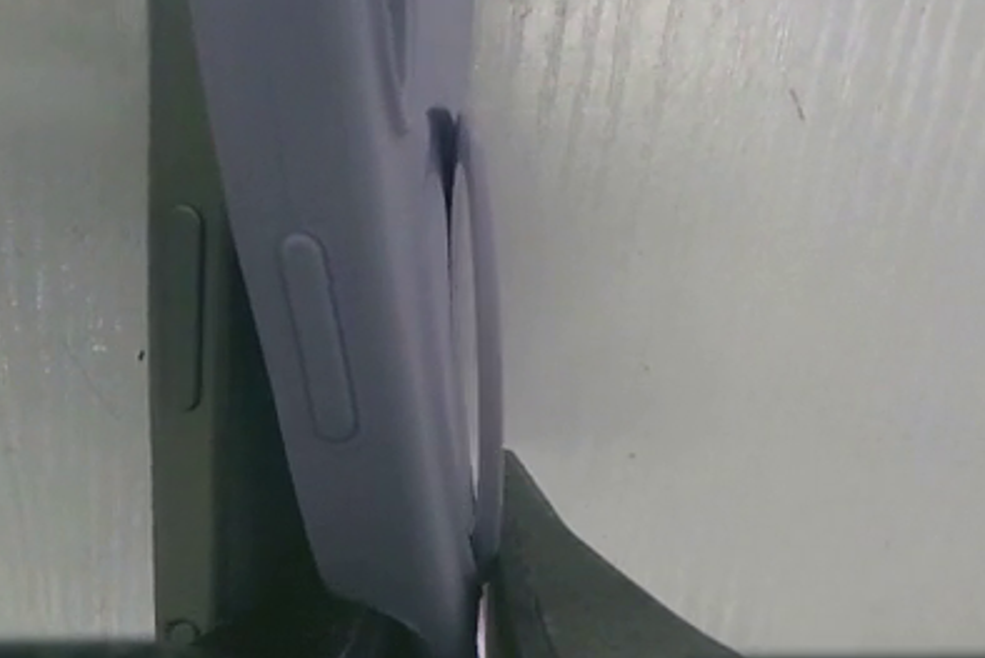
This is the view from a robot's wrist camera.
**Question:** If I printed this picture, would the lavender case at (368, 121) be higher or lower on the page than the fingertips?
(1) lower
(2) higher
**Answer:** (2)

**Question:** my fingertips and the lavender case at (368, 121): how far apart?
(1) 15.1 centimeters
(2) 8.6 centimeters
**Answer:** (2)

